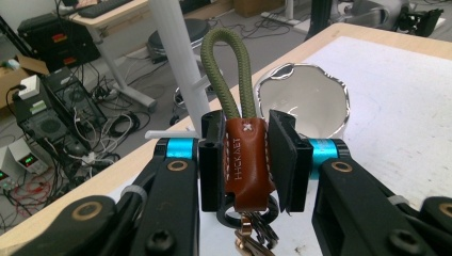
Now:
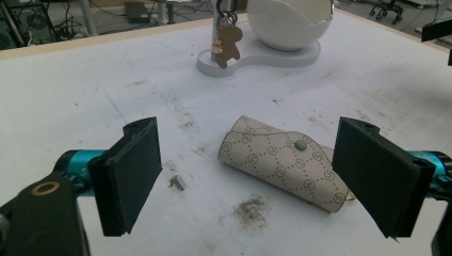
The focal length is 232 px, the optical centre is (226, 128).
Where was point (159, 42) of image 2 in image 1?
hidden
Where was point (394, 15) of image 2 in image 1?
out of view
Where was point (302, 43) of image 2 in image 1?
hidden
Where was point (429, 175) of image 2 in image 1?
on the gripper
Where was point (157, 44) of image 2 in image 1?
hidden
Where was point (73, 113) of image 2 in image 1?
out of view
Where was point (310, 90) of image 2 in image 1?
hidden
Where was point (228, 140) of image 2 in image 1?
out of view
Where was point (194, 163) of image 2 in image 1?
out of view
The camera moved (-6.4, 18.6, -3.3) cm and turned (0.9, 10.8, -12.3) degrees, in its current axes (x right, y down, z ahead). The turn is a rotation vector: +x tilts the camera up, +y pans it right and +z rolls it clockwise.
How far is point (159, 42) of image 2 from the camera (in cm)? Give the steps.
In image 1: hidden, so can't triangulate
Depth by eye ~ 38.5 cm
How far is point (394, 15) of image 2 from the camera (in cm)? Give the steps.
In image 1: out of view, so can't triangulate
Depth by eye ~ 272.8 cm
